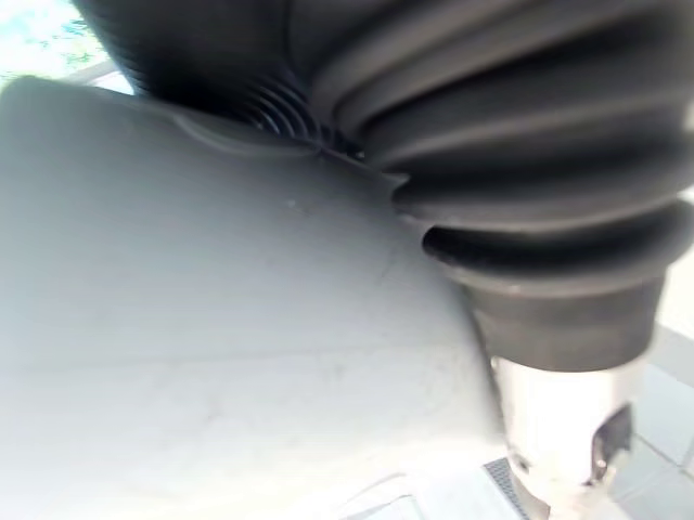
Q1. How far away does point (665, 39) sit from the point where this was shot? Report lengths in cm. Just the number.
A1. 4.2

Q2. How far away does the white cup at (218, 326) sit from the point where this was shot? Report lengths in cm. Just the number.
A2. 6.0

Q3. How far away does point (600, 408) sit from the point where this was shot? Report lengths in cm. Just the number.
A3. 7.0

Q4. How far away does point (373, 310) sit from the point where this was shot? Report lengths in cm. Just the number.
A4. 7.2

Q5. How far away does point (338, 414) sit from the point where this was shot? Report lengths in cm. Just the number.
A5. 6.6

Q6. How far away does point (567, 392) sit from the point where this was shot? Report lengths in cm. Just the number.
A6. 7.0

